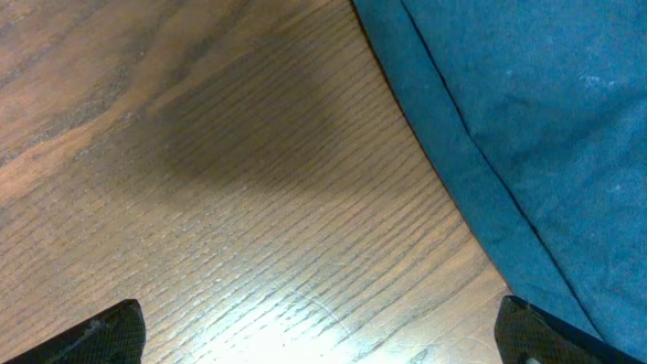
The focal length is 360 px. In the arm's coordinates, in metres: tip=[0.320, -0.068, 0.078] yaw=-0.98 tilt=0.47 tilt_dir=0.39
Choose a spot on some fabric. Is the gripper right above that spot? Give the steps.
Fabric: pixel (532, 81)
Where the gripper would land: (300, 271)
Gap right in the image ≈ 0.118 m
Gap up in the image ≈ 0.098 m
Image right, in the arm's axes = (cos(yaw), sin(yaw)) = (cos(-0.98), sin(-0.98)) = (0.557, -0.830)
Image up, in the arm's axes = (-sin(yaw), cos(yaw)) = (0.830, 0.557)
Move = gap right × image right + gap up × image up = 0.118 × (0.557, -0.830) + 0.098 × (0.830, 0.557) = (0.147, -0.043) m
Goal = tip + move = (0.320, -0.068) + (0.147, -0.043) = (0.467, -0.111) m
Distance to move = √(0.147² + (-0.043)²) = 0.153 m
Lined up (within 0.02 m)? 0.153 ≥ 0.02, so no
